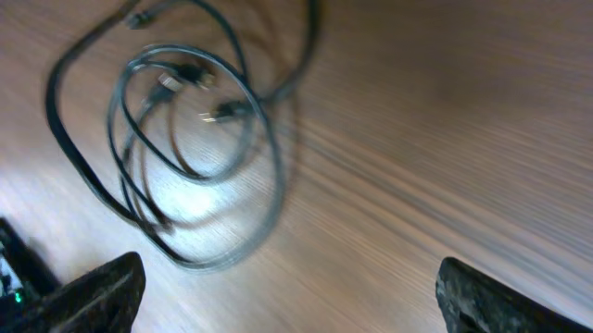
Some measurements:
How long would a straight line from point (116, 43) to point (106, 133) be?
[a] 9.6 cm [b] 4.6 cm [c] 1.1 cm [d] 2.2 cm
[a]
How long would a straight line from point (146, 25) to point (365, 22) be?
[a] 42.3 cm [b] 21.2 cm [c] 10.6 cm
[b]
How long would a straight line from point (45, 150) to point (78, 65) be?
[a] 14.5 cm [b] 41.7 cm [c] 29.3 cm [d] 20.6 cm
[a]
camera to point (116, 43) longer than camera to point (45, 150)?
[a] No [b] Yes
[a]
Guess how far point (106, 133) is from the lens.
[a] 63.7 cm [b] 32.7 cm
[b]
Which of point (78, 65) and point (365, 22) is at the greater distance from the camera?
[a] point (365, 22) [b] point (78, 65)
[b]
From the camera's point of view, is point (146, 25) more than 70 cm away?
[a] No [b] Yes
[a]
